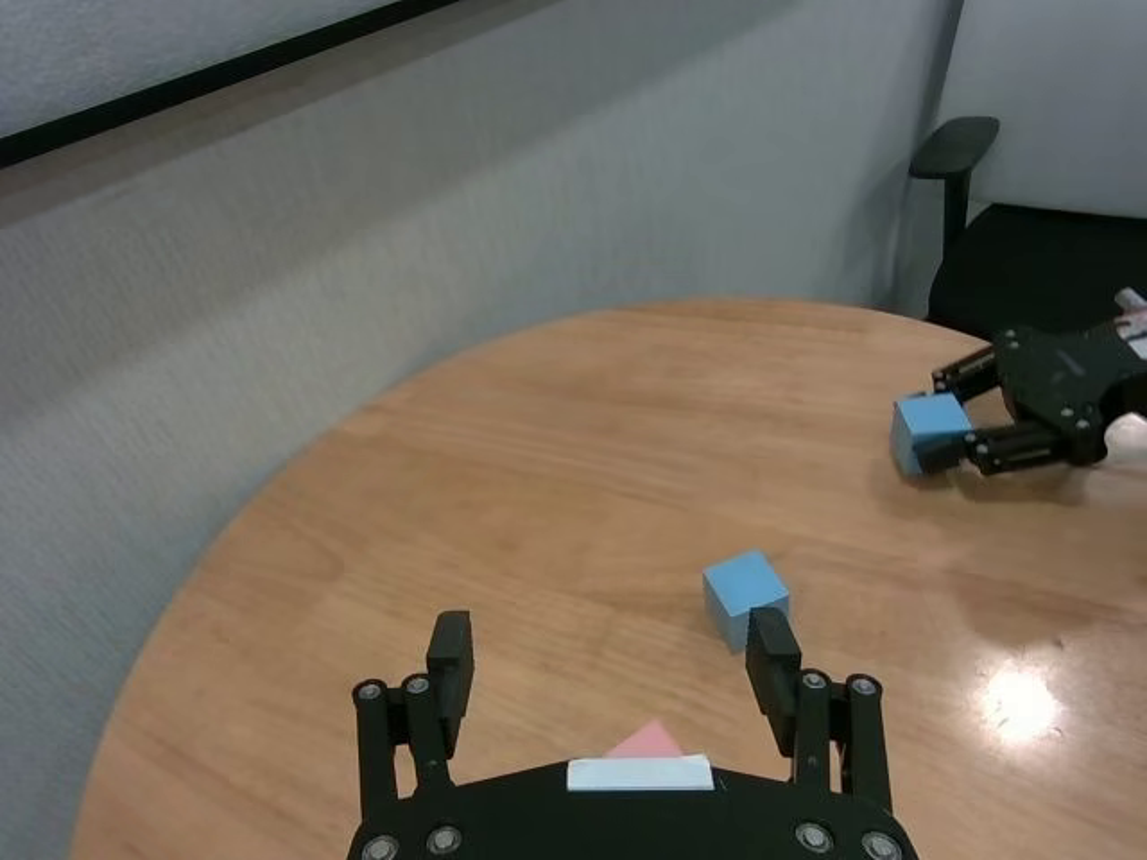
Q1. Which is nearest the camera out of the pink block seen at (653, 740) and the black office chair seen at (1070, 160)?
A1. pink block

